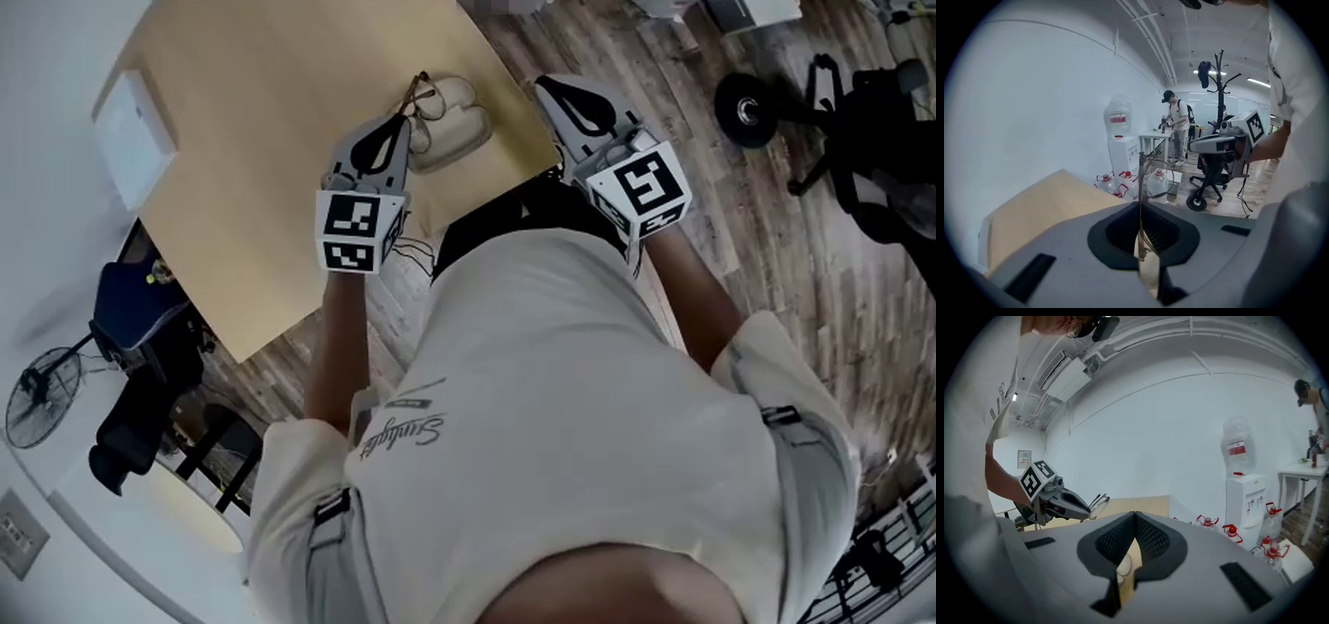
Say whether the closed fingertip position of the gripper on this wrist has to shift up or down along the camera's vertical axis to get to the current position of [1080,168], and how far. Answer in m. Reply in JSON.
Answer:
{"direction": "down", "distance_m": 0.085}

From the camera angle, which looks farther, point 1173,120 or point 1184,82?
point 1184,82

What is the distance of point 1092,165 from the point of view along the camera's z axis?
3.148 ft

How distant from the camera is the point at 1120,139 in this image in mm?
1065

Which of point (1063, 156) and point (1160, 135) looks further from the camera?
point (1160, 135)

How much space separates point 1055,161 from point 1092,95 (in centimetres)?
75.9

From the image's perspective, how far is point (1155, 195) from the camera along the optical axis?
3.348 feet

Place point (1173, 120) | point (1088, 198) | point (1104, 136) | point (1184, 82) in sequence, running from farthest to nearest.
point (1184, 82)
point (1173, 120)
point (1104, 136)
point (1088, 198)

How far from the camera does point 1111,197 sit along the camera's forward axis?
0.385 metres

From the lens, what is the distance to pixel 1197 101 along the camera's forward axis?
333.2 centimetres

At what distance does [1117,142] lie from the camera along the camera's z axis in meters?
1.056

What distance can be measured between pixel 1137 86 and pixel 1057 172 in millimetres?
1986

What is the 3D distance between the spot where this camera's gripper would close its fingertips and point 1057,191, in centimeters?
58.1

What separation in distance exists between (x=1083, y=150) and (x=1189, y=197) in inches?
59.46

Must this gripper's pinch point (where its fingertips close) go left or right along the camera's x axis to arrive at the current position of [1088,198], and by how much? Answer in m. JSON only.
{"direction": "left", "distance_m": 0.247}

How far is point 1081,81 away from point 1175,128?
1.860 m

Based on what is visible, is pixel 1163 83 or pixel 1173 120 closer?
pixel 1173 120

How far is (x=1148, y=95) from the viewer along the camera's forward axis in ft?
6.842

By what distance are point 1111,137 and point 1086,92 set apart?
1.955 feet

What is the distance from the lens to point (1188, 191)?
4.283 ft

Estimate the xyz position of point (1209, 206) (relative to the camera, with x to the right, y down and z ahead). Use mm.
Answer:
(968, 723, 964)

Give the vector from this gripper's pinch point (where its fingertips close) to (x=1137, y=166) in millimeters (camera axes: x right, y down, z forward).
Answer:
(-22, 124, 1233)

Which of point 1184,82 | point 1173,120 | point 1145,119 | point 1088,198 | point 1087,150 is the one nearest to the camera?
point 1088,198

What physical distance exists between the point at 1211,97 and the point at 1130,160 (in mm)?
4562

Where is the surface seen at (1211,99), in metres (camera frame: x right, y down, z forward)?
(3.185, -2.453, 2.974)

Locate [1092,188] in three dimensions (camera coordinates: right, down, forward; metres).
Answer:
(-0.248, 0.185, 0.434)

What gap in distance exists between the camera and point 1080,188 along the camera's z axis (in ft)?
1.448
